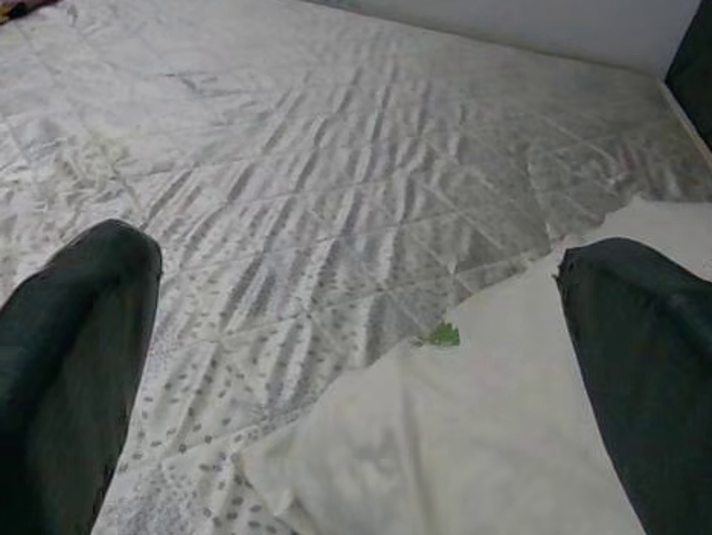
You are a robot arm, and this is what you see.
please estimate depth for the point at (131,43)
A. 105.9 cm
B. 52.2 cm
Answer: A
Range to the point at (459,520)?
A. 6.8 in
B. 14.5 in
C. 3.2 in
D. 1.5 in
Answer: B
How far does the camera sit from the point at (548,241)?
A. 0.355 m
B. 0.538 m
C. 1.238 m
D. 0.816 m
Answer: D
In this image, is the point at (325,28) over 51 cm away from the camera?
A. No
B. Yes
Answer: B
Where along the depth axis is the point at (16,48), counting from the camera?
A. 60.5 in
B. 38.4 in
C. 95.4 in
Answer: B
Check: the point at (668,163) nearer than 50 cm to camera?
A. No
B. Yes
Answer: A
